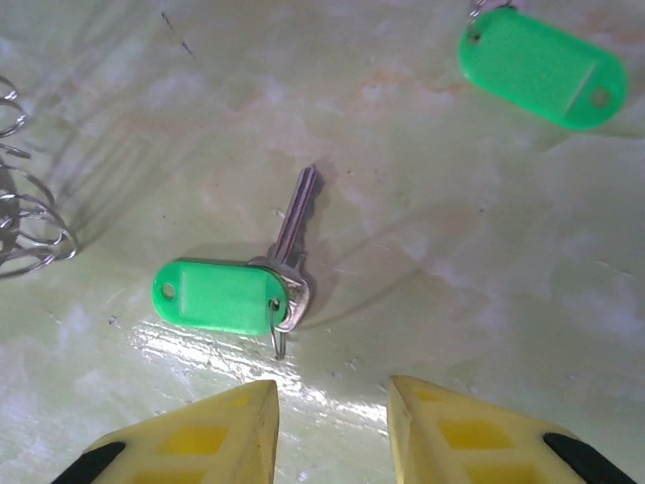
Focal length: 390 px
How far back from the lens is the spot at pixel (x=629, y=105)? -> 0.111 m
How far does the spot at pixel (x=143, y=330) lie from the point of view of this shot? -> 0.139 m
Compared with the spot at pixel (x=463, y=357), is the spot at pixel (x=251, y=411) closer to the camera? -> yes
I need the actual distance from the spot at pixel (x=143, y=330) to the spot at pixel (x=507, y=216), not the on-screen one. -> 0.128 m
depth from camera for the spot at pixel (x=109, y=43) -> 0.136 m
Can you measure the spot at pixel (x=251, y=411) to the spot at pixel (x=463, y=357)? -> 0.074 m
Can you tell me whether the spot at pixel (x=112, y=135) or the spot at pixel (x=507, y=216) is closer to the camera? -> the spot at pixel (x=507, y=216)
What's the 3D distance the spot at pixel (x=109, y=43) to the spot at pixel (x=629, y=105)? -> 0.167 m
